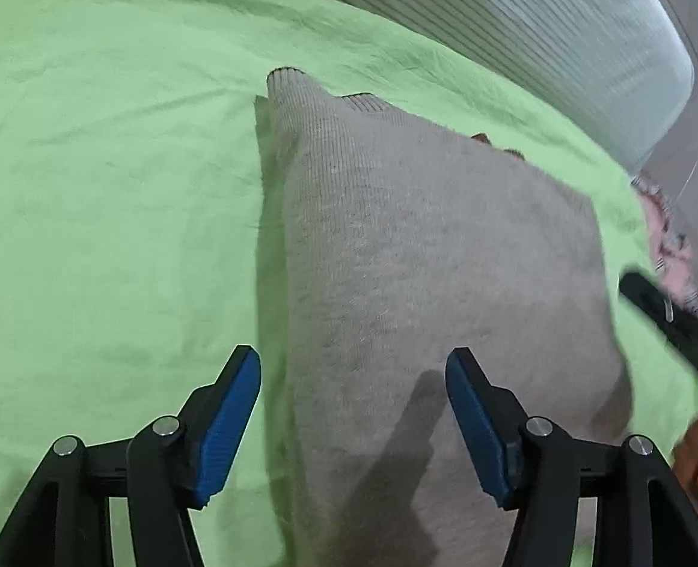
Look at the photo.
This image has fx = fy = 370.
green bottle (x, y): Not in view
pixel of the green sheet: x=59, y=189
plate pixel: Not in this picture
